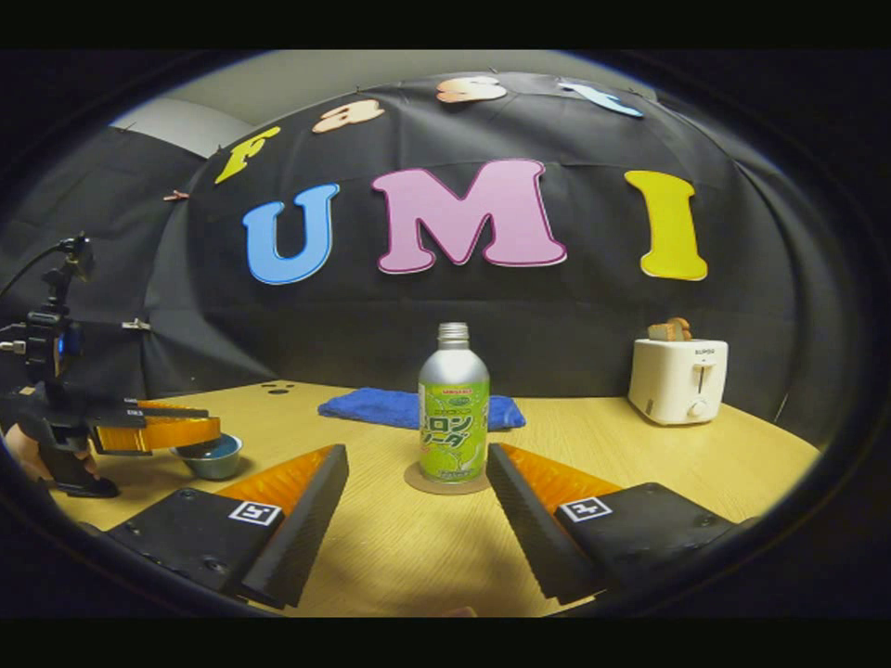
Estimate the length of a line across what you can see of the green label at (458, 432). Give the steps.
Actual span: about 6.4 cm
Edge pixels: (420, 432), (486, 432)
Span in the image = 486 - 420 = 66 px
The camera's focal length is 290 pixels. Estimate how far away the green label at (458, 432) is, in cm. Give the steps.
Depth = focal length * actual span / span in the image = 290 * 6.4 / 66 = 28.1 cm
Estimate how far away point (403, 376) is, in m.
0.648
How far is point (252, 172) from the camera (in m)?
0.636
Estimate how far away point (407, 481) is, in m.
0.286
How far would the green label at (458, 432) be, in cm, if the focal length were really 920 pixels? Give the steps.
Depth = focal length * actual span / span in the image = 920 * 6.4 / 66 = 89.2 cm
